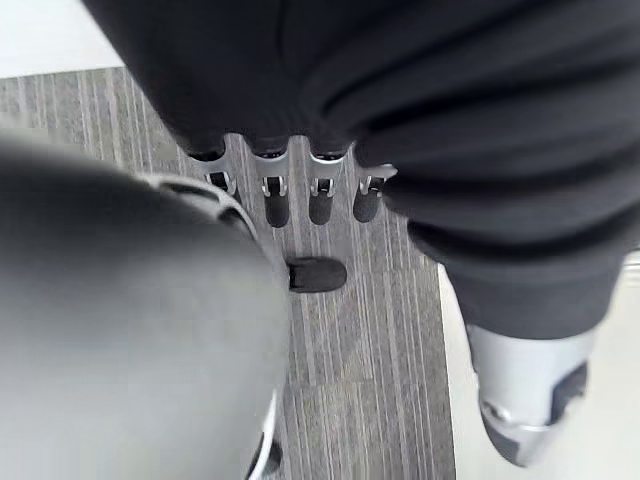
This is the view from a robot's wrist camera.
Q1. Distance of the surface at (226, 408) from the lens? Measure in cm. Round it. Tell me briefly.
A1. I'd say 10 centimetres.

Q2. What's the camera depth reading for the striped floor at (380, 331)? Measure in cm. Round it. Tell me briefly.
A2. The camera is 56 centimetres from the striped floor at (380, 331).

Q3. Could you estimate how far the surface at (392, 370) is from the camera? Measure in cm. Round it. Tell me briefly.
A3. About 57 centimetres from the camera.

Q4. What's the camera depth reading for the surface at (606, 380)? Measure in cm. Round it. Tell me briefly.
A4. 28 centimetres from the camera.

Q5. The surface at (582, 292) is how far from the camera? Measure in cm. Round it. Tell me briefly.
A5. It's about 7 centimetres away.

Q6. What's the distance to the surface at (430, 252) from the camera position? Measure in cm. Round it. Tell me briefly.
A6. It's roughly 9 centimetres from the lens.

